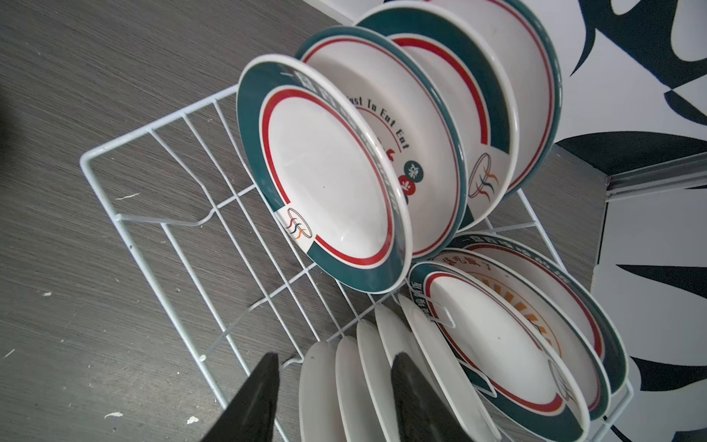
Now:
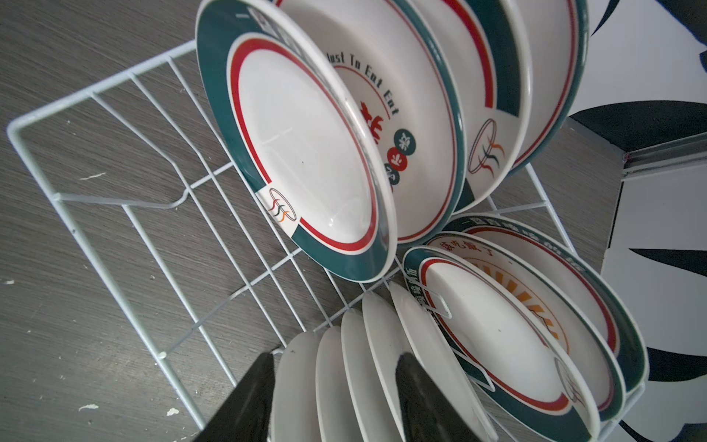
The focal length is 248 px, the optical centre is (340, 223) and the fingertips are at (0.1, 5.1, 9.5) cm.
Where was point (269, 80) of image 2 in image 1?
[302, 120]
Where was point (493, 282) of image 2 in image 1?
[493, 293]
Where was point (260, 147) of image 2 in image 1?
[282, 170]
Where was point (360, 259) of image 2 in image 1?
[379, 272]
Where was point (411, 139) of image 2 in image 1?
[419, 169]
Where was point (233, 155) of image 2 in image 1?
[256, 177]
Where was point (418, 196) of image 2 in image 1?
[426, 216]
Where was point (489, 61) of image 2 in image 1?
[483, 107]
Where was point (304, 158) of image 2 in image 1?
[321, 181]
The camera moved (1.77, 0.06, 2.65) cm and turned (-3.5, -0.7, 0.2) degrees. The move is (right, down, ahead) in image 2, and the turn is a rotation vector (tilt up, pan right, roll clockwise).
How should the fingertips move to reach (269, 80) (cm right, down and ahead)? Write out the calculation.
Same point in image 1: (302, 120)
Lens distortion: small
Without the rotation = (302, 120) rotated by (3.5, 0.7, -0.2) degrees = (304, 102)
Shift in x = 304 - 269 = 35 px
Pixels from centre = 304 - 340 = -36 px
Depth = (focal length · move right - pixels from centre · move ahead) / shift = (248 · 1.77 - (-36) · 2.65) / 35 = (438.96 - (-95.4)) / 35 = 534.36 / 35 = 15.3 cm
Right of the camera ≈ -4.4 cm
Down from the camera ≈ -8.2 cm
Offset = (right, down, depth) - fingertips = (-4.4, -8.2, 15.3) - (0.1, 5.1, 9.5) = (-4.5, -13.3, 5.8) cm
Would the fingertips close on that exact spot? no
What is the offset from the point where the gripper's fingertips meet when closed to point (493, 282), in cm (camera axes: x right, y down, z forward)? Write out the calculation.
Same point in image 1: (493, 293)
Lens distortion: small
Without the rotation = (493, 293) rotated by (3.5, 0.7, -0.2) degrees = (495, 277)
Shift in y = 277 - 282 = -5 px, too small to triangulate
Depth ≈ 17.9 cm
Right of the camera ≈ 11.1 cm
Down from the camera ≈ 4.0 cm
Offset = (right, down, depth) - fingertips = (11.1, 4.0, 17.9) - (0.1, 5.1, 9.5) = (11.0, -1.1, 8.4) cm
Would the fingertips close on that exact spot? no
